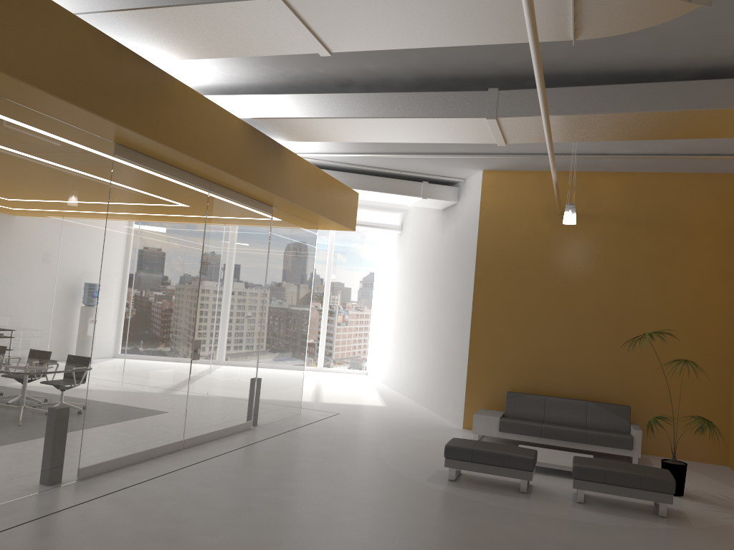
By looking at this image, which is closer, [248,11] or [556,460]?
[248,11]

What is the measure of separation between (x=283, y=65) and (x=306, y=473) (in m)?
4.55

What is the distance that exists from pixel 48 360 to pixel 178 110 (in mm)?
2685

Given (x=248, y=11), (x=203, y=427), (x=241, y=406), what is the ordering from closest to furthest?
(x=248, y=11) < (x=203, y=427) < (x=241, y=406)

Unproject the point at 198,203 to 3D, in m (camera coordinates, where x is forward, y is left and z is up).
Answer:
(7.66, 2.04, 0.86)

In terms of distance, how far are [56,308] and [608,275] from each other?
8176mm

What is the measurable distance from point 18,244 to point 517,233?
7.84 meters

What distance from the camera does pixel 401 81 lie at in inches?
286

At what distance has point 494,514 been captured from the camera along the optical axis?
6160mm

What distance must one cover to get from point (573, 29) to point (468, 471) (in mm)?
5264

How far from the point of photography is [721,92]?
6.06 metres

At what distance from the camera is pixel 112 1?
5.20 metres

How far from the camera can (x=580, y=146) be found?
30.2 ft

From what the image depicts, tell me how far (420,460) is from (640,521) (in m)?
2.74

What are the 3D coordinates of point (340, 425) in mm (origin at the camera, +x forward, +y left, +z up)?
(10162, 418, -2412)

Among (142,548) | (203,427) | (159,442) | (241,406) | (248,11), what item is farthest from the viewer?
(241,406)

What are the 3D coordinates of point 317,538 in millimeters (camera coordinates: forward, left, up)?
(5111, 395, -2118)

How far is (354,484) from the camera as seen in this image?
6.79m

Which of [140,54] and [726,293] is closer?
[140,54]

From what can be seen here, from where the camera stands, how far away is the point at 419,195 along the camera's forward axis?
12.1m

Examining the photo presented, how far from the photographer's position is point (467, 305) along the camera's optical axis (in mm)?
11222

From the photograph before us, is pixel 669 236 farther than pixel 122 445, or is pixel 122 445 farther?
pixel 669 236

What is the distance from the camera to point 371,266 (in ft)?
62.2
